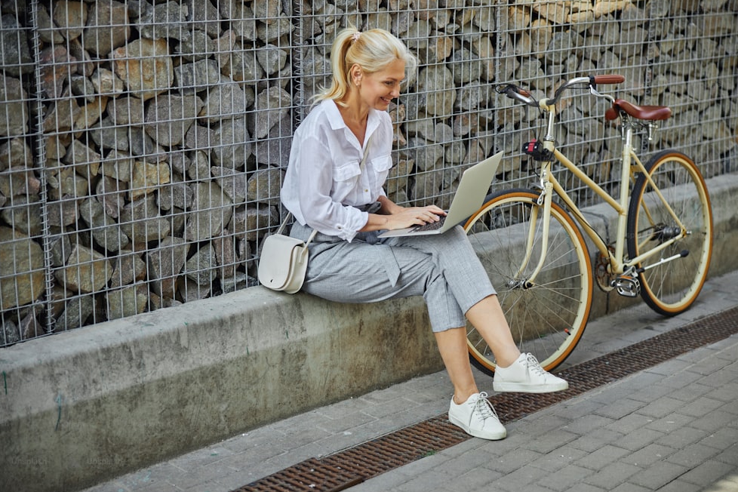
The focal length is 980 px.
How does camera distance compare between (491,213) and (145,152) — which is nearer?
(145,152)

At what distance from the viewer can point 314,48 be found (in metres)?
4.37

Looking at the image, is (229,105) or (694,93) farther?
(694,93)

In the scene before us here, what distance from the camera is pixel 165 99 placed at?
3876mm

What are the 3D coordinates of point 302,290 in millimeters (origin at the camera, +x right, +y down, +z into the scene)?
(-291, 192, 4246)

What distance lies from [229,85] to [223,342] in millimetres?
1066

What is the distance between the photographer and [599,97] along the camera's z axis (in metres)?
5.76

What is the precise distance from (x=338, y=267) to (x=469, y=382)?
2.42 ft

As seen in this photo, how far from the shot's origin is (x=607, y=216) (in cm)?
562

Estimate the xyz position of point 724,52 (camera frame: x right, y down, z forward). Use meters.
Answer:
(2.44, -1.33, 6.70)

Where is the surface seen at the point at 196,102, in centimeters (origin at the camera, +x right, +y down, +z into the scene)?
(-70, -59, 398)

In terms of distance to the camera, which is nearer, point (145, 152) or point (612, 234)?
point (145, 152)

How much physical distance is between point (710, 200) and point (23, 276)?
14.3 ft

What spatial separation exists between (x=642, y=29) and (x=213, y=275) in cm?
331

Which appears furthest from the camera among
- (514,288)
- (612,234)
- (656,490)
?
(612,234)

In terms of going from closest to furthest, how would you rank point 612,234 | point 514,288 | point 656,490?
point 656,490, point 514,288, point 612,234

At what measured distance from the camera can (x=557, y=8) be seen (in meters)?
5.45

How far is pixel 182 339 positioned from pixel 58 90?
3.45 ft

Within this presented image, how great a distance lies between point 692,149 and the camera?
260 inches

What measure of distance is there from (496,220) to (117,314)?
2332 mm

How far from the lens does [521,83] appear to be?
5.36 meters

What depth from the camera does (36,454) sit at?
3413 millimetres

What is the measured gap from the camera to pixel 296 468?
150 inches
